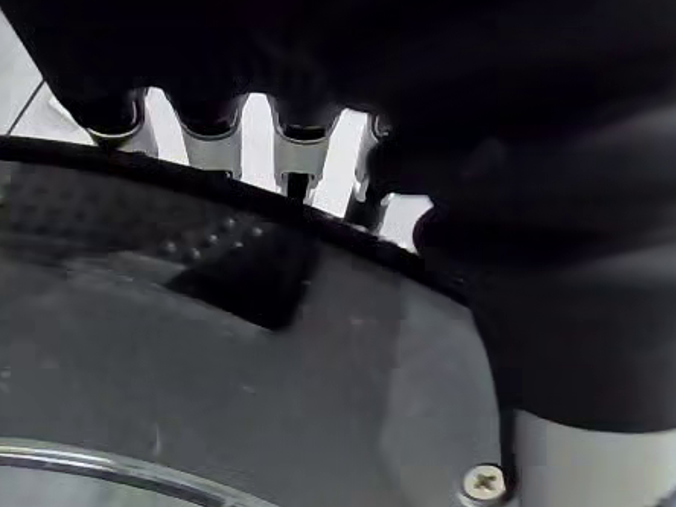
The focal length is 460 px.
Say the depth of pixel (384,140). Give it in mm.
68 mm
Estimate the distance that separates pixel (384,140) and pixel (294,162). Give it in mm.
73 mm
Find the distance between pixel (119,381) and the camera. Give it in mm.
138 mm
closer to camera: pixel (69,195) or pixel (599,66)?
pixel (599,66)
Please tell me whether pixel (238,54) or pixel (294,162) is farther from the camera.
pixel (294,162)
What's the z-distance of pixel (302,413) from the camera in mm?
133 mm
